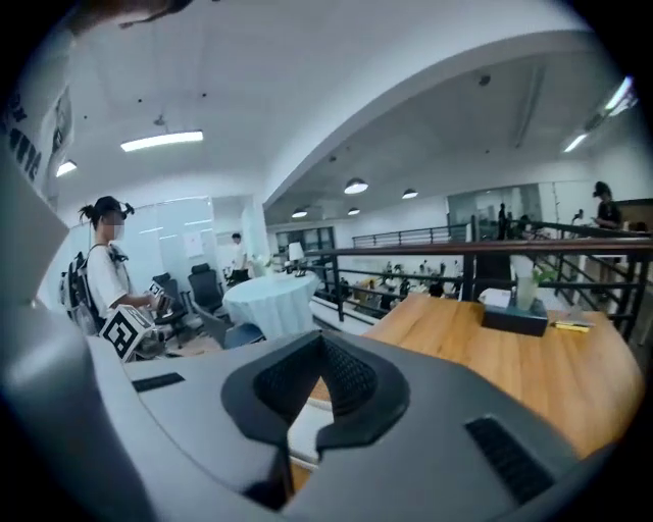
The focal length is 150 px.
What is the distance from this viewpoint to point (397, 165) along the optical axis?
166.74 inches

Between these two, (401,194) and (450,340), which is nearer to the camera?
(450,340)

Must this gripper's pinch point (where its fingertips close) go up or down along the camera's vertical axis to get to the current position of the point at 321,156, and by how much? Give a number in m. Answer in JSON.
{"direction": "up", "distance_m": 1.279}

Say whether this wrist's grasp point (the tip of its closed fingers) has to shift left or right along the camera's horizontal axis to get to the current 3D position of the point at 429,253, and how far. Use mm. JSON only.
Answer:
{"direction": "right", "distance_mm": 701}

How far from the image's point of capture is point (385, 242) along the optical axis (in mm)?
6383

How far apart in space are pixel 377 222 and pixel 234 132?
585.6 centimetres

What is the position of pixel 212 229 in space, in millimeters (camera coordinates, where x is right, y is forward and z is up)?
(-2216, 2645, 527)

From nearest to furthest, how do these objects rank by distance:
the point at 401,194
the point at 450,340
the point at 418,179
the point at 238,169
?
1. the point at 450,340
2. the point at 238,169
3. the point at 418,179
4. the point at 401,194

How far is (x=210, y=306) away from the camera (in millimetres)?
2274

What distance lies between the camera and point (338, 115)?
3.820 ft

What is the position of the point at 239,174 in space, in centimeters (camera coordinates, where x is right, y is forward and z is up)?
(-179.5, 278.3, 172.0)

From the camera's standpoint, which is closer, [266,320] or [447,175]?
[266,320]

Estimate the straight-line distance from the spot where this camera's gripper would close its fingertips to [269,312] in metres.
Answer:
1.243

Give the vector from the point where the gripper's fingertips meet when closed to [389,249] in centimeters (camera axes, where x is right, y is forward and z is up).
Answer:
(51.4, 105.1, 11.0)

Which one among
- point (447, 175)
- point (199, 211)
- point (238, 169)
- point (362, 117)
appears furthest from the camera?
point (447, 175)

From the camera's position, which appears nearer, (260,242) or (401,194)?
(260,242)

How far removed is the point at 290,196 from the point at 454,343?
5.904 meters

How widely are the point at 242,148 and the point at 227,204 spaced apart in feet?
4.285

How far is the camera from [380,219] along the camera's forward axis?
20.555ft

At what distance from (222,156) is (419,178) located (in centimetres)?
564.6

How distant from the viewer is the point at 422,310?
2.008 feet

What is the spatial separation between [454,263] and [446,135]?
11.383 ft

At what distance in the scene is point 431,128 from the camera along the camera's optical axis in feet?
8.287

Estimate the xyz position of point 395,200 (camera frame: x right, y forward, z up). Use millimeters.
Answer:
(2641, 5281, 2101)

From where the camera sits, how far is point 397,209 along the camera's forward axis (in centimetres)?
560.1

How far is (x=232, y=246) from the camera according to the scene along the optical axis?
4.037 metres

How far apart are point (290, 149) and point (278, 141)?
560mm
